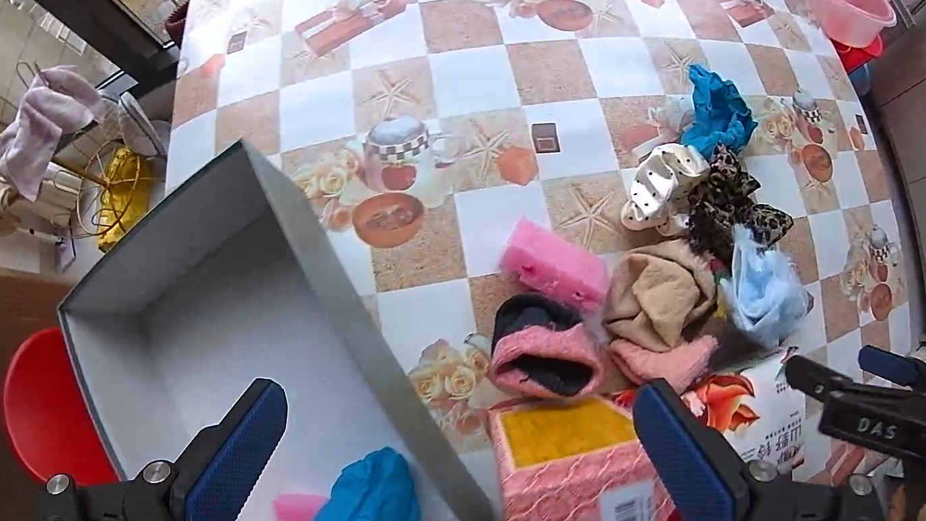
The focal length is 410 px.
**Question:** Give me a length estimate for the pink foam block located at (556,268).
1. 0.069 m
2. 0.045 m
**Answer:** 1.

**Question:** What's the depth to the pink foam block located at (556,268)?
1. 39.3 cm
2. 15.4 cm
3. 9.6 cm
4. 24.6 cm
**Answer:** 4.

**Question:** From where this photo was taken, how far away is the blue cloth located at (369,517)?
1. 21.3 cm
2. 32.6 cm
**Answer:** 1.

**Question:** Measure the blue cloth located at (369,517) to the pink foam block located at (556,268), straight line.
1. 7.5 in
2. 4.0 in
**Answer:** 1.

